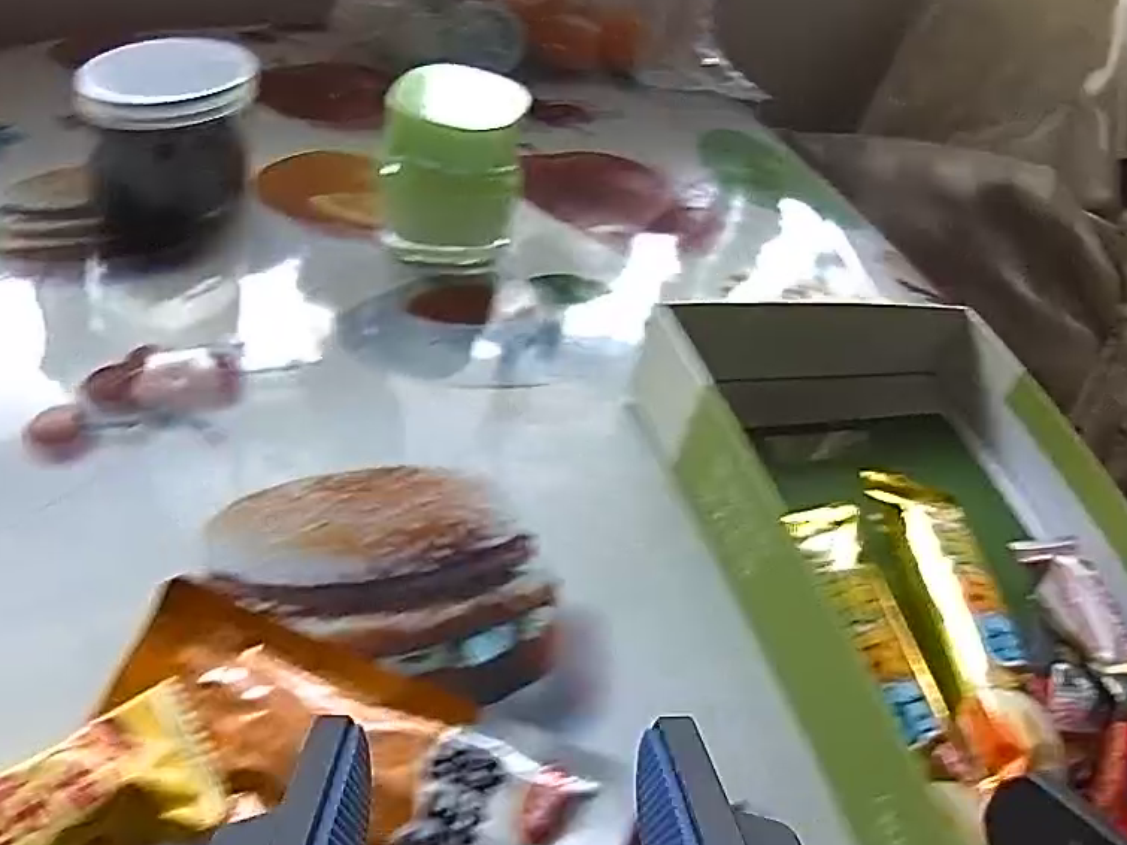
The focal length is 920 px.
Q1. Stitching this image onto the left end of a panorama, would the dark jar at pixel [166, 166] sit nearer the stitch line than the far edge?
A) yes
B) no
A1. B)

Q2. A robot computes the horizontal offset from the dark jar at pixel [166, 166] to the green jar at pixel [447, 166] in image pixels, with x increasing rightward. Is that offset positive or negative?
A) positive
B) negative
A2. A)

